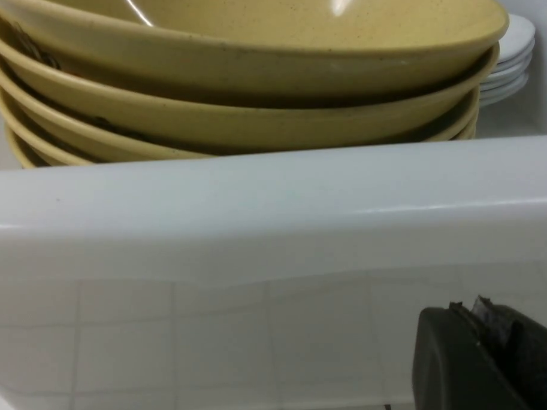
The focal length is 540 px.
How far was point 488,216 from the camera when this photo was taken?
13.5 cm

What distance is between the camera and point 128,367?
0.670ft

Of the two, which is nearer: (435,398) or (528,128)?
(435,398)

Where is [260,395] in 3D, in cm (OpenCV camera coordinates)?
(-0.5, 8.1, 22.8)

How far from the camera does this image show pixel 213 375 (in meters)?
0.21

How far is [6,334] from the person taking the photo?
184 mm

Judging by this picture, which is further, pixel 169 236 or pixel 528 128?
pixel 528 128

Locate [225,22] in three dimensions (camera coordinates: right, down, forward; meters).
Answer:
(-0.028, -0.108, 0.320)

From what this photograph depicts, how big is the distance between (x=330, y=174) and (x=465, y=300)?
0.237ft

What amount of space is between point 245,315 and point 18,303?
0.07m

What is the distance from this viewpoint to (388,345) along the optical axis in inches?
7.90

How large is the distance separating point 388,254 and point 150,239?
2.33 inches

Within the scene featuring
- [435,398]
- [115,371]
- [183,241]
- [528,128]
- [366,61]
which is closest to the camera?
[435,398]

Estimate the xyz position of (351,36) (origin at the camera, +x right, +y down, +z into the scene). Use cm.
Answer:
(4.4, -9.5, 30.9)

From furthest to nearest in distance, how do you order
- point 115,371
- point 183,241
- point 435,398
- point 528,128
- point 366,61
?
1. point 528,128
2. point 115,371
3. point 366,61
4. point 183,241
5. point 435,398

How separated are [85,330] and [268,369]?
71 millimetres

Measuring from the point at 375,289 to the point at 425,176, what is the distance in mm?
47

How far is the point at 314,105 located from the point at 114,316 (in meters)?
0.10

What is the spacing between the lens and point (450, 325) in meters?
0.10

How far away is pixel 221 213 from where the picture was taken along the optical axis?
0.13 m

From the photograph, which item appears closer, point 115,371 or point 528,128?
point 115,371

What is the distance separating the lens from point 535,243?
0.14 metres

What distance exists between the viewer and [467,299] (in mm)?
179
